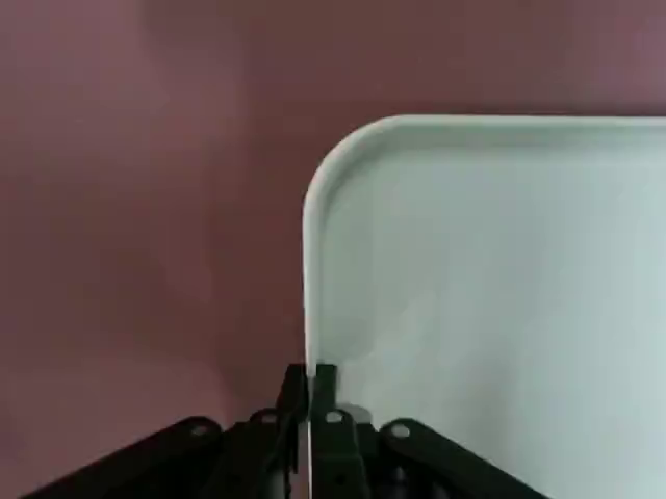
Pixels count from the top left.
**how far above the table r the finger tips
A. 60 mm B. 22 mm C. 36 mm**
B. 22 mm

